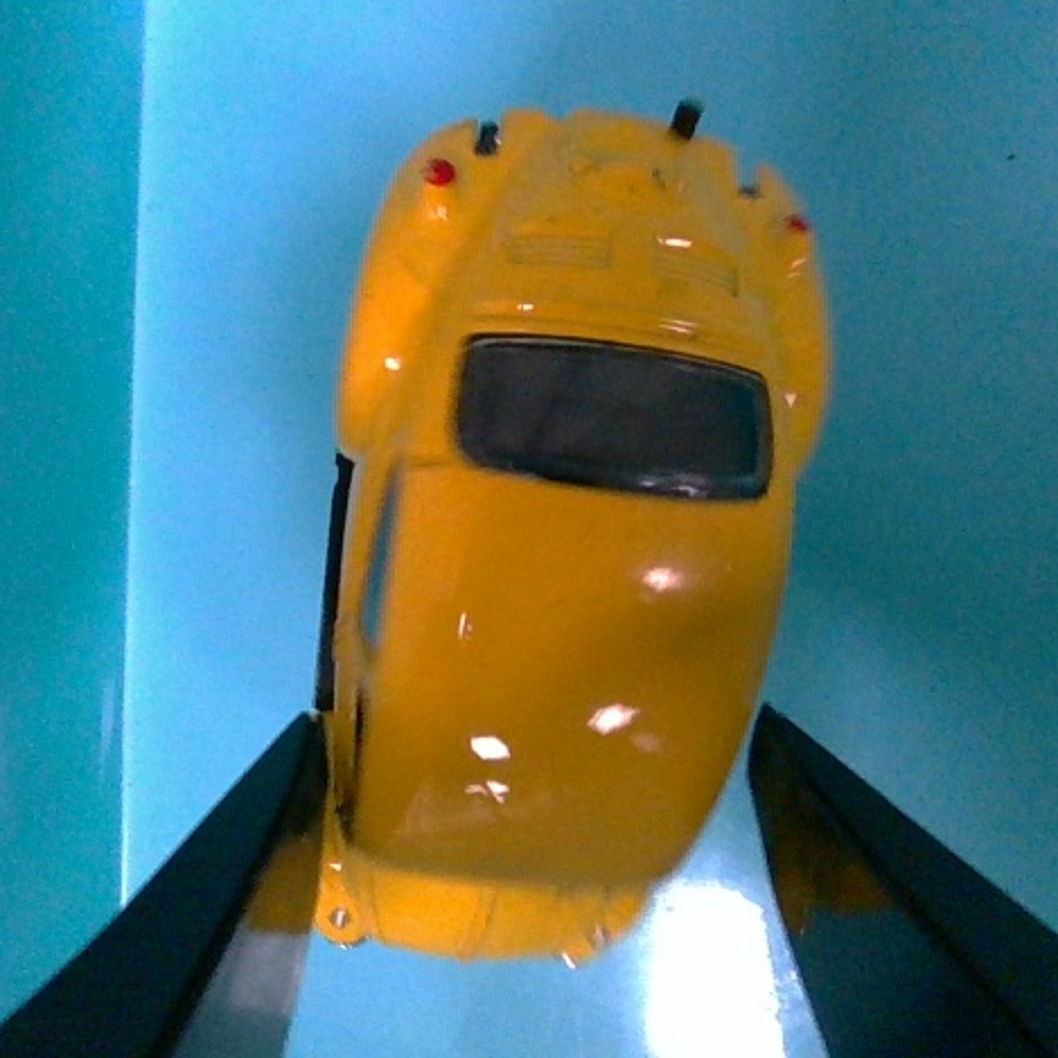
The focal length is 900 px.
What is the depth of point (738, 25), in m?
0.14
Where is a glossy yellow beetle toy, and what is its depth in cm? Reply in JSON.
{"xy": [567, 542], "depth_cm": 7.7}
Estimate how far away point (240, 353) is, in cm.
16.2
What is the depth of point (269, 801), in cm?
7.7
